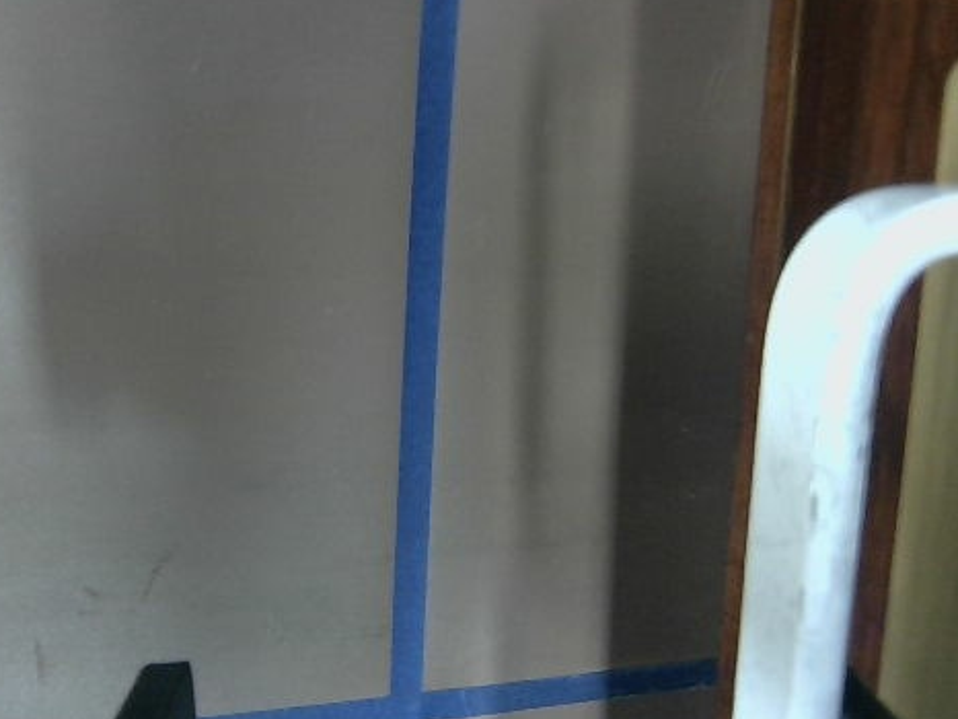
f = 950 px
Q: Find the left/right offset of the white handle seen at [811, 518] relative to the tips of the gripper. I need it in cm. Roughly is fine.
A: Estimate: 4 cm to the right.
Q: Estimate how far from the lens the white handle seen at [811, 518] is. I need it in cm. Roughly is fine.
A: Somewhere near 13 cm.
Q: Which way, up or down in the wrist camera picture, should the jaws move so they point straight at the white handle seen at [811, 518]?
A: The gripper should go up.
